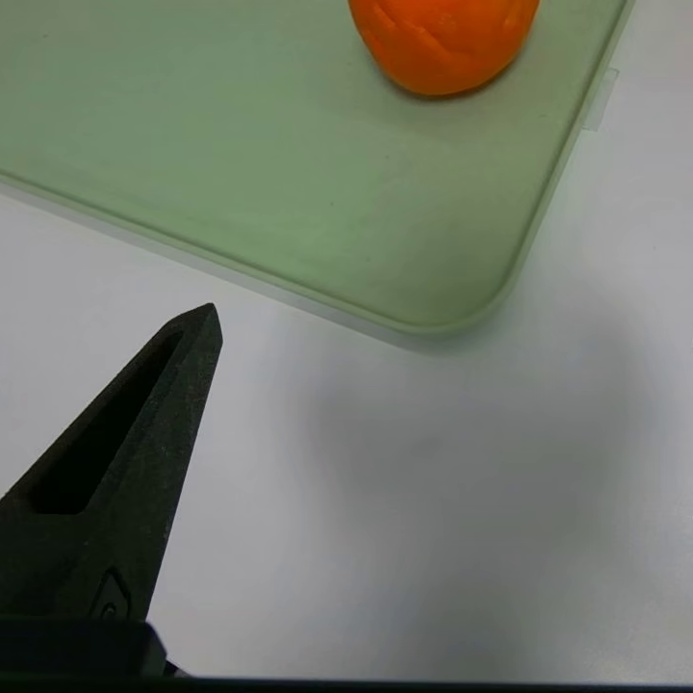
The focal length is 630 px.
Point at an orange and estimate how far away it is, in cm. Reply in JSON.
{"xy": [442, 41], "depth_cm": 22.1}
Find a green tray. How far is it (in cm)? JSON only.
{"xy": [202, 118], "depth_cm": 29.4}
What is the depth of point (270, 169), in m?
0.278
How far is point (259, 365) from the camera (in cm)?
25.4
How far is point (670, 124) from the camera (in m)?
0.246
